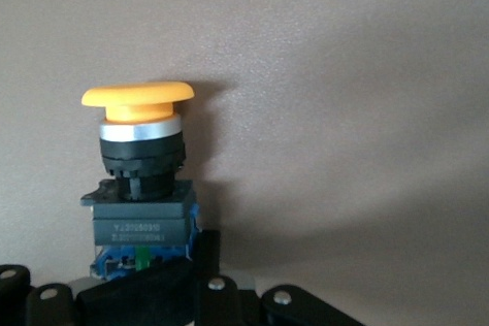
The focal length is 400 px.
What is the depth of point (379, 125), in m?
0.140
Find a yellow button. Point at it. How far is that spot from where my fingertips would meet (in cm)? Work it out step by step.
Where the fingertips would meet: at (202, 254), depth ≈ 16.4 cm
Yellow button: at (135, 102), depth ≈ 13.2 cm
Ahead = object depth − fingertip depth = 13.2 − 16.4 = -3.2 cm
Right of the fingertips ≈ -2.0 cm
Down from the fingertips ≈ -6.2 cm
Straight-line distance = √(ahead² + right² + down²) = √((-3.2)² + (-2.0)² + (-6.2)²) = 7.3 cm
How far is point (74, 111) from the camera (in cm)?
18.4
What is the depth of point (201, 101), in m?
0.162
